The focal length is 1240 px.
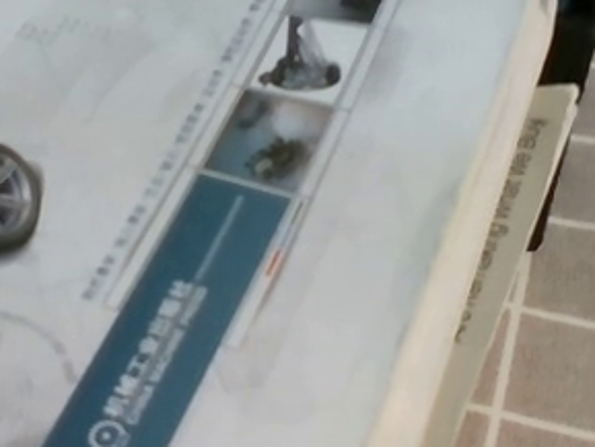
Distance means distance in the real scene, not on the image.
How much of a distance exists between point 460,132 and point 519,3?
39 mm

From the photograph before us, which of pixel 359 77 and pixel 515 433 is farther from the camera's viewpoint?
pixel 515 433

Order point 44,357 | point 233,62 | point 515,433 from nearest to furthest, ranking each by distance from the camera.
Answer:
point 44,357 < point 233,62 < point 515,433

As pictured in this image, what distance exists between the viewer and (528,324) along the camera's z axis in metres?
0.387

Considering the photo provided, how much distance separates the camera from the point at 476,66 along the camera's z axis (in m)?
0.278

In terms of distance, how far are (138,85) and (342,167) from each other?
0.051 meters

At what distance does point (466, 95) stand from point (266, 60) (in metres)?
0.045

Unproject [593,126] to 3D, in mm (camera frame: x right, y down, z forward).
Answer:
(102, -33, 445)

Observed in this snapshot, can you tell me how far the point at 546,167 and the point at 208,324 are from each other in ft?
0.343

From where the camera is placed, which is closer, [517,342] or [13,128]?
[13,128]

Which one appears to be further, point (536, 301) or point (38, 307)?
point (536, 301)

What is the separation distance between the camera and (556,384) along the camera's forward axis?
37.3 centimetres

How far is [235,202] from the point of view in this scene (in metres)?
0.256

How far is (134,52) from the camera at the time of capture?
0.932 feet

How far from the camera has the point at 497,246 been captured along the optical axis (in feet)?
0.945

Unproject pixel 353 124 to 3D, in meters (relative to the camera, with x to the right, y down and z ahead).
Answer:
(0.012, -0.021, 0.269)

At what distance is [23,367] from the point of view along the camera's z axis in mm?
228

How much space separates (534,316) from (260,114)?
0.151 m

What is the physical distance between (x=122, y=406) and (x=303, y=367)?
0.034m

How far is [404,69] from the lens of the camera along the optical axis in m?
0.279

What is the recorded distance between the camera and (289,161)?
0.263 meters

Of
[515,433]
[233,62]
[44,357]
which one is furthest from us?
[515,433]

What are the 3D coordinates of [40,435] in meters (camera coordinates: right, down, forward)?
(-0.046, 0.038, 0.219)
